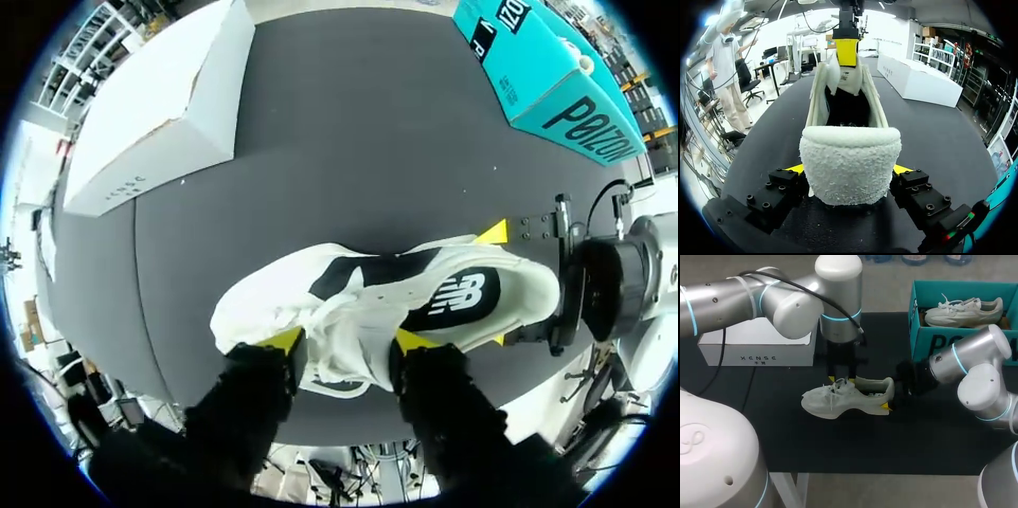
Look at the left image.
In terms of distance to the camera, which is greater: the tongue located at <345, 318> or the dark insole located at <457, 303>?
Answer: dark insole
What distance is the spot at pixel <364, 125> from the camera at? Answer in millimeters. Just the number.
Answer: 218
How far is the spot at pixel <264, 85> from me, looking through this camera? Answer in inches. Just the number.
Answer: 8.7
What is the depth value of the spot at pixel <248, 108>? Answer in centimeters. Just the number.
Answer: 22.2
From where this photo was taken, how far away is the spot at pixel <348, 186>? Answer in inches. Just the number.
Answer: 8.6
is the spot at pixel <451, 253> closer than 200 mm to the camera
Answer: yes
